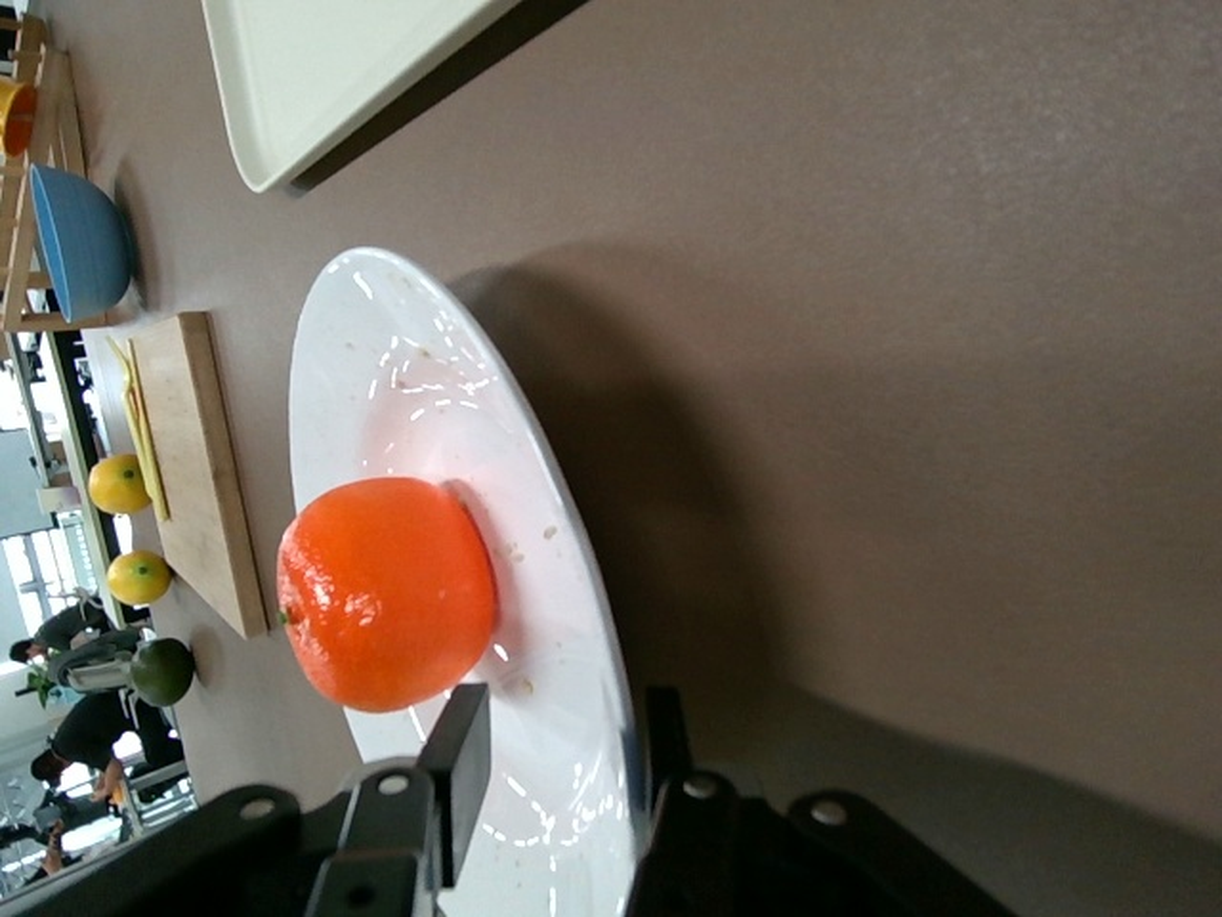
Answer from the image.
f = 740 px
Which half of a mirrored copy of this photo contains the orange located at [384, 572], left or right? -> right
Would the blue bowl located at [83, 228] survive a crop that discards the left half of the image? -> no
